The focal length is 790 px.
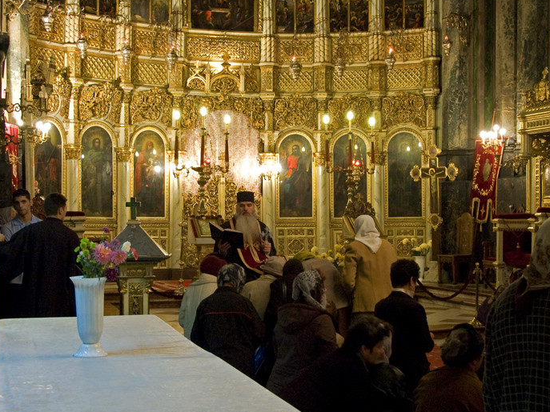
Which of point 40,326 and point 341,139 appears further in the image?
point 341,139

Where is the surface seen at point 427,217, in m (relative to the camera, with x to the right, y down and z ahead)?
(3.65, 0.27, 18.71)

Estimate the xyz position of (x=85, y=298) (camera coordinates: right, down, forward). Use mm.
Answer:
(-790, 383, 3285)

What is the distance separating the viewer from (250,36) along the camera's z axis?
1970 centimetres

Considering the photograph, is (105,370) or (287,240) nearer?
(105,370)

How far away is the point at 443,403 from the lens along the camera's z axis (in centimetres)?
328

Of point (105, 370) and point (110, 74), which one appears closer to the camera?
point (105, 370)

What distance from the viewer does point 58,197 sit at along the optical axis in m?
5.70

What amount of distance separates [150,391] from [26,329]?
5.78 feet

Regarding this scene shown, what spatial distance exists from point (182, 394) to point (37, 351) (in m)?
1.12

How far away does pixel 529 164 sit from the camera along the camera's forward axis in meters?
13.4

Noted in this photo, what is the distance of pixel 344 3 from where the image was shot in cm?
1990

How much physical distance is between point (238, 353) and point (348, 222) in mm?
5511

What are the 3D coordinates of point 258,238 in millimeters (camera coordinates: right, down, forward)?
(-144, 295, 7077)

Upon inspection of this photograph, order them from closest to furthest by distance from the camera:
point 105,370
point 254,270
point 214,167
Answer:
point 105,370
point 254,270
point 214,167

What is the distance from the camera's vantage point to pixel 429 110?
1895 cm

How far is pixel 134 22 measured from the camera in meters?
18.7

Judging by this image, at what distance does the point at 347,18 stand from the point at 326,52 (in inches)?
43.6

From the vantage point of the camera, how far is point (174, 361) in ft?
10.2

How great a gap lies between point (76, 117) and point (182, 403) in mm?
16054

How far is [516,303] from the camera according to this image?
2793 mm

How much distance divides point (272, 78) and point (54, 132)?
18.1 feet

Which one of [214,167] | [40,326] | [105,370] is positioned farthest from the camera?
[214,167]
